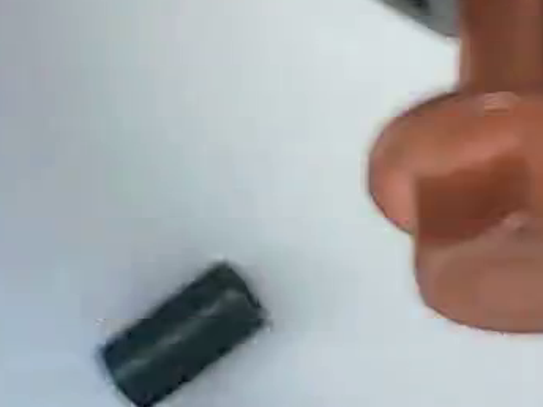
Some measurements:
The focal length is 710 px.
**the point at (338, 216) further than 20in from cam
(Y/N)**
N

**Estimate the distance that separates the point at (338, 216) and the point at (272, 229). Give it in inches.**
1.2

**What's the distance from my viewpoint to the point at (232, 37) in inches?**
13.3

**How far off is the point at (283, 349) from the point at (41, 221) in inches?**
5.0

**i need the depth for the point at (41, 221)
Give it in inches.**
13.6

